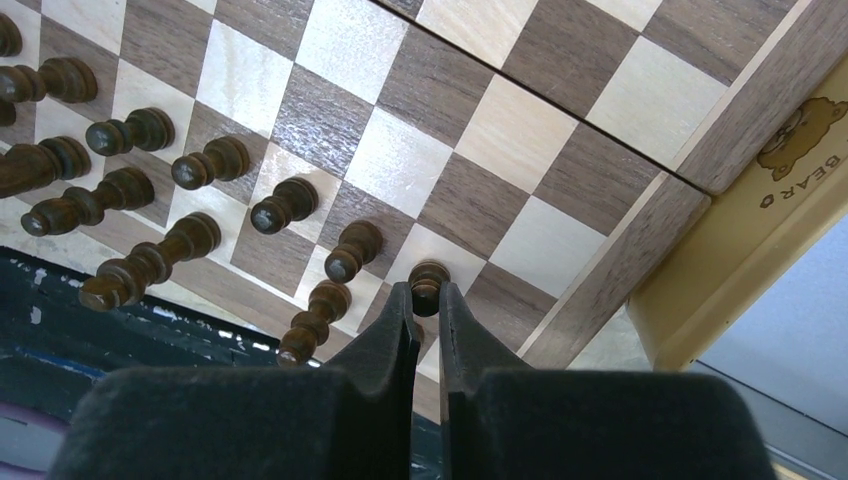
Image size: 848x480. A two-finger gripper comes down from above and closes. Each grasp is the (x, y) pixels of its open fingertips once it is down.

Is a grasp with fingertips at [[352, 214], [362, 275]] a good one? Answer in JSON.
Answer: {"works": true}

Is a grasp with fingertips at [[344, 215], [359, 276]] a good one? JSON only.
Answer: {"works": true}

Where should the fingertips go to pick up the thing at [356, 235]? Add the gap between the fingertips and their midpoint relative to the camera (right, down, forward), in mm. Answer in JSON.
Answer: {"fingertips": [[332, 207], [388, 279]], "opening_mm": 34, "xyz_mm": [-26, -1, 161]}

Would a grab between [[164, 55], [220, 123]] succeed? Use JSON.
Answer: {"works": false, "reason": "misses"}

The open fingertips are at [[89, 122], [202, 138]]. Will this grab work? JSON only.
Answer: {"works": false, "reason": "blocked"}

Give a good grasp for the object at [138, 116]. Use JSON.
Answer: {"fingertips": [[120, 97], [171, 163]]}

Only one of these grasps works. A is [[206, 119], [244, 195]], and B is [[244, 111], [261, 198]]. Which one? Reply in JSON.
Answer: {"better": "A", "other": "slips"}

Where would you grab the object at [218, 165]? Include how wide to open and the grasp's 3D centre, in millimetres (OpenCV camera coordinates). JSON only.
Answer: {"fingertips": [[209, 117], [232, 201]], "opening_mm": 31, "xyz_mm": [-77, -31, 157]}

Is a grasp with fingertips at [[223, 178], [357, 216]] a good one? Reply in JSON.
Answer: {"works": false, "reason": "blocked"}

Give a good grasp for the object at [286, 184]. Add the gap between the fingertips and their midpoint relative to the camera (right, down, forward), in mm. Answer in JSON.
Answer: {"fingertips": [[268, 160], [314, 239]], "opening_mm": 33, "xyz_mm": [-51, -17, 159]}

